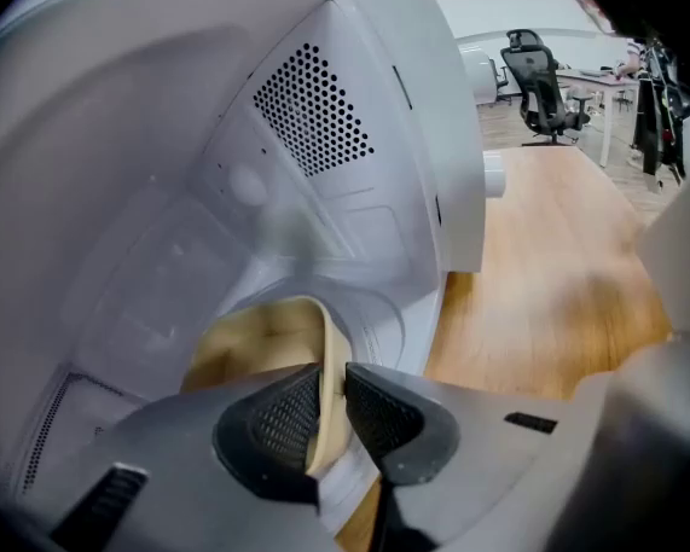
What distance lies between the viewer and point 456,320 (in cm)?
15.7

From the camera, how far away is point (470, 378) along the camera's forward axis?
0.418 feet

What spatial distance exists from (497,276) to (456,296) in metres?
0.051

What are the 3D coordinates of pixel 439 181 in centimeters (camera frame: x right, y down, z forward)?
(6.5, -6.5, 11.0)

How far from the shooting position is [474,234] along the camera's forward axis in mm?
132

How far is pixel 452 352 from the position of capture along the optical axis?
0.474ft

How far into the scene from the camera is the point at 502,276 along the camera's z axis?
0.157 metres

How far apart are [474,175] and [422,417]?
138 millimetres

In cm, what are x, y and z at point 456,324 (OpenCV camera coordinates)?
(10.5, 4.5, 15.6)

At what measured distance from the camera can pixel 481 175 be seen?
0.096 meters

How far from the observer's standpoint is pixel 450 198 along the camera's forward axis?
0.384 feet

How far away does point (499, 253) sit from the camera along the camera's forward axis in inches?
6.69

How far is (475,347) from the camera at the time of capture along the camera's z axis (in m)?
0.139

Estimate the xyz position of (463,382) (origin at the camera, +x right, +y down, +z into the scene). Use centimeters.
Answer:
(10.2, 9.0, 12.8)

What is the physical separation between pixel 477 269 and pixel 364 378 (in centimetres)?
15.2

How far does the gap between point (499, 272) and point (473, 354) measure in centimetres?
9.0
